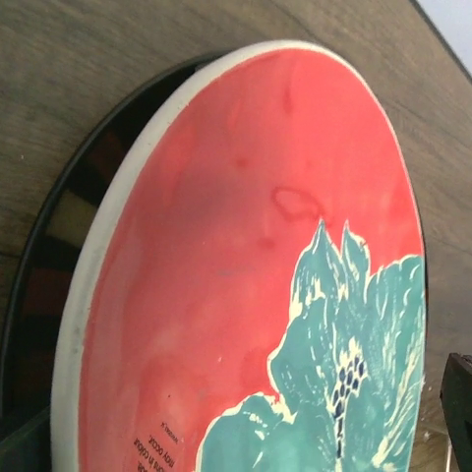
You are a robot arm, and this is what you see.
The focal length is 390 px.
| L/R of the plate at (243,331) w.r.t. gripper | Left |
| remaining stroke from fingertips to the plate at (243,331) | 3.7 cm |
